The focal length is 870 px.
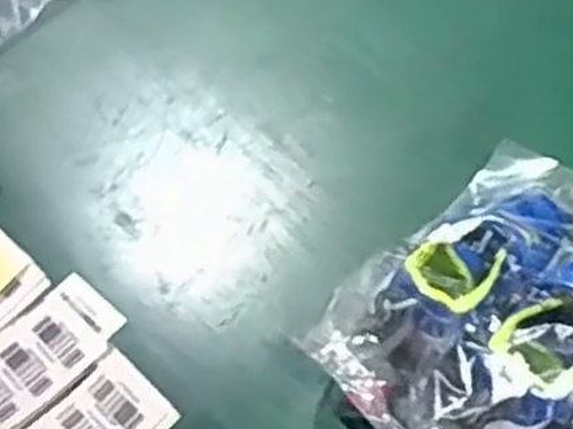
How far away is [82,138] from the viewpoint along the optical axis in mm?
660

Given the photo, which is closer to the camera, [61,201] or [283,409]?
[283,409]

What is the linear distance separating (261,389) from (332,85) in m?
0.289

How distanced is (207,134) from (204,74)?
0.064 m

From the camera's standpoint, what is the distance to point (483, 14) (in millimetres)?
818

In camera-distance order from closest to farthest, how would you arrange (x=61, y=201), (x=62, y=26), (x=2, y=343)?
(x=2, y=343) → (x=61, y=201) → (x=62, y=26)

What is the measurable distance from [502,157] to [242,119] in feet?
0.649

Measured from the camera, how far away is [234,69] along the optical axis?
28.48 inches

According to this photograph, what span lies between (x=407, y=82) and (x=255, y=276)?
0.811 feet

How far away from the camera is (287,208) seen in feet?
2.146

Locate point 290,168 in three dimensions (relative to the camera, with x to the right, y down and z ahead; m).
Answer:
(0.002, -0.035, 0.675)

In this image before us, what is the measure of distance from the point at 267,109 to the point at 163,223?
139 mm

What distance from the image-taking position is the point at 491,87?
77.5 cm

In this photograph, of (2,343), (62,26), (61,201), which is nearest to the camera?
(2,343)

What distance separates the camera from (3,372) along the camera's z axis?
503 mm

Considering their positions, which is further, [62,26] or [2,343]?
[62,26]

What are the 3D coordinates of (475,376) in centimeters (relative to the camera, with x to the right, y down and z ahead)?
(10.9, 9.5, 52.3)

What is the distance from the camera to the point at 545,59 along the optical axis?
31.36 inches

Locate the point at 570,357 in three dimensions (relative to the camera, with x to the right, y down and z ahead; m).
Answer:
(0.165, 0.085, 0.532)

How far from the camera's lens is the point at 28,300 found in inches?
20.83

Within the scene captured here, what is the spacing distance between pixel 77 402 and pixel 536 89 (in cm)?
48.3

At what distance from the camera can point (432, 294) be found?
0.539 m
